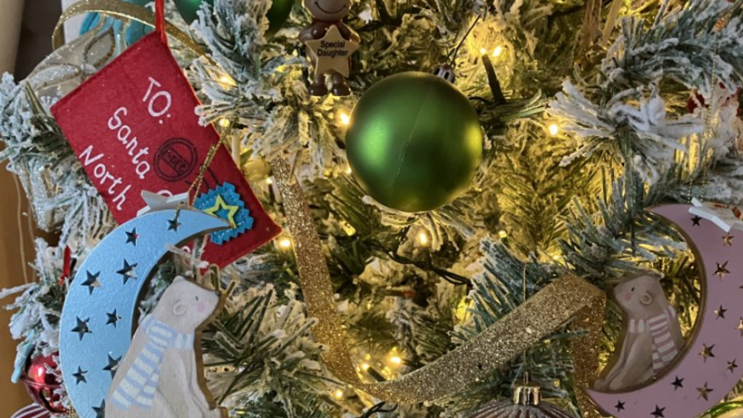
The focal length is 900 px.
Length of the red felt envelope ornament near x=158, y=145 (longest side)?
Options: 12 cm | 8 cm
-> 12 cm
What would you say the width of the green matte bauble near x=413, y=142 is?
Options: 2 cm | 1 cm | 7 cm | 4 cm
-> 7 cm
